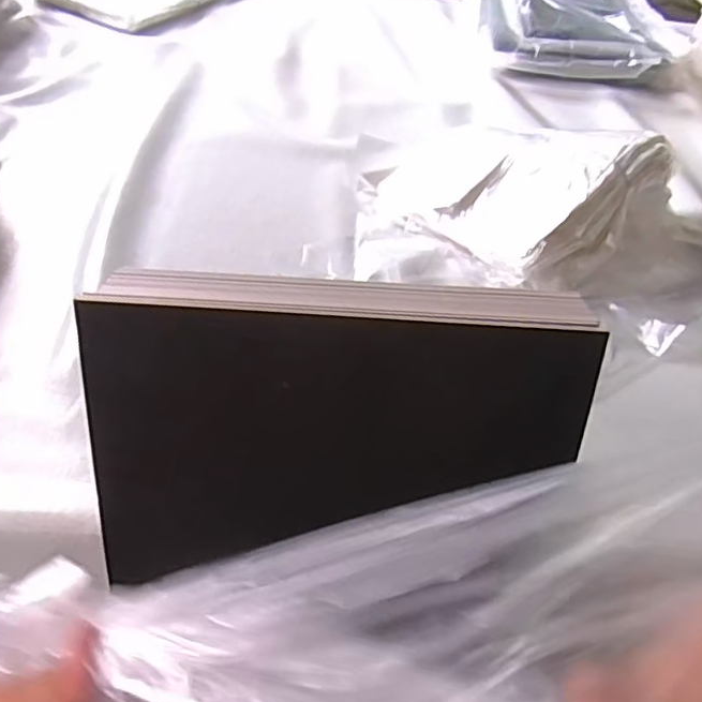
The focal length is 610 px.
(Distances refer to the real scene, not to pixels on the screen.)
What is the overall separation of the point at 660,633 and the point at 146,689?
166 millimetres

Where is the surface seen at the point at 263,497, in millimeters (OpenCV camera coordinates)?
(-48, 81, 334)

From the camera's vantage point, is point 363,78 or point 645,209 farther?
point 363,78

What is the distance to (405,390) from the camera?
0.323 metres

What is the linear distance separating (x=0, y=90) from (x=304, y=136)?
408mm

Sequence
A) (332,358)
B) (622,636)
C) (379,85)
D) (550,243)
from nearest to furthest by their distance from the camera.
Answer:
(622,636) → (332,358) → (550,243) → (379,85)

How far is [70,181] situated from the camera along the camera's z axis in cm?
68.4

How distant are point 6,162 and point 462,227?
0.521 metres

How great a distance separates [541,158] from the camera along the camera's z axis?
0.668 m

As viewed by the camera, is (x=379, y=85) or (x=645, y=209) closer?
(x=645, y=209)

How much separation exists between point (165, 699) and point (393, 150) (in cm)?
65.7

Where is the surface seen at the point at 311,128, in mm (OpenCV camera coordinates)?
(-53, -299, 831)

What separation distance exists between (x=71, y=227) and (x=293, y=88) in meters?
0.427

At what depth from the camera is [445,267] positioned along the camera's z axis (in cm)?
61.9

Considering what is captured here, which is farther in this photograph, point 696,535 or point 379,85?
point 379,85

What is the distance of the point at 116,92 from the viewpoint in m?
0.840

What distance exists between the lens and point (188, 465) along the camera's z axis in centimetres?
32.8

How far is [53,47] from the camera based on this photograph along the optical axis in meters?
0.926

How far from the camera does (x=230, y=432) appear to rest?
12.87 inches

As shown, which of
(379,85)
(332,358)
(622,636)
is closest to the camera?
(622,636)

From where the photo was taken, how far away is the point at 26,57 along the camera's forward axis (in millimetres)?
896

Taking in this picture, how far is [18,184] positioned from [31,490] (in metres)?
0.405

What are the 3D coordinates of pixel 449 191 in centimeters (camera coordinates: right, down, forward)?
(10.9, -17.6, 68.0)
